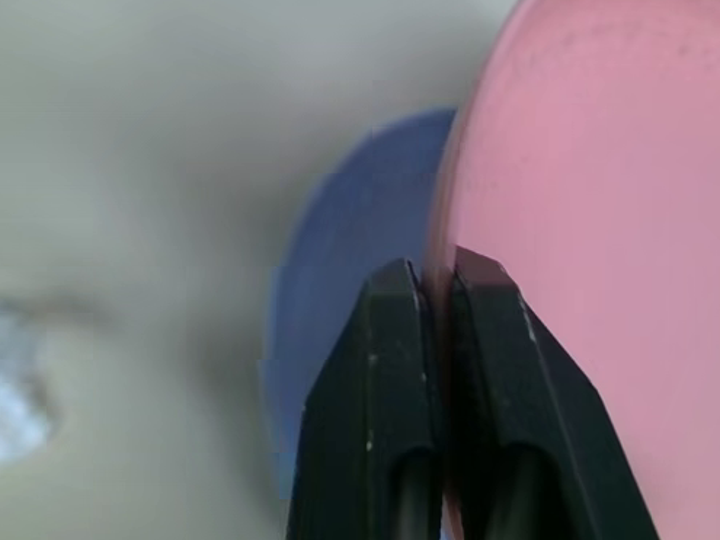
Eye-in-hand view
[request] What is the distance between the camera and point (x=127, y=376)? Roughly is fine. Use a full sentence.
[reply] The range from the camera to point (x=127, y=376) is 152mm.
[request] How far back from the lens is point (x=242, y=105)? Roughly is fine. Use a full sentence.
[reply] Looking through the camera, point (x=242, y=105) is about 207mm away.
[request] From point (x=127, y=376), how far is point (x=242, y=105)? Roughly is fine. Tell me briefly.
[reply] Straight-line distance, point (x=127, y=376) to point (x=242, y=105): 105mm.
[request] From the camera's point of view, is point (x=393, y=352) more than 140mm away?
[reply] Nope
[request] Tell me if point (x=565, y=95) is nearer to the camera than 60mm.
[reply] Nope
